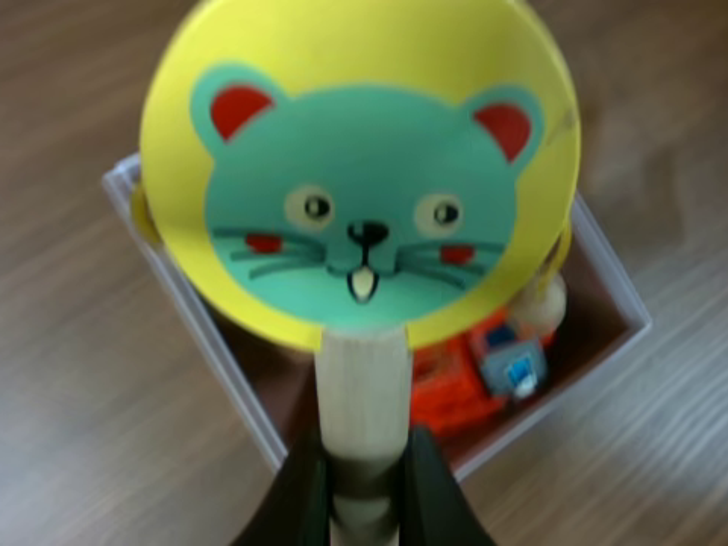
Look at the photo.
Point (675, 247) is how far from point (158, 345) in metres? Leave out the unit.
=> 0.368
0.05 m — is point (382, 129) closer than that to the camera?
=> no
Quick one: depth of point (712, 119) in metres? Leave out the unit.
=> 0.393
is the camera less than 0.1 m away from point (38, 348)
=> no
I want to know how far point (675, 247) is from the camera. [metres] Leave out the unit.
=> 0.367
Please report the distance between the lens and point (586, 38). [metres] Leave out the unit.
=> 0.379
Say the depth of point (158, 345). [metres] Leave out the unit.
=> 0.284
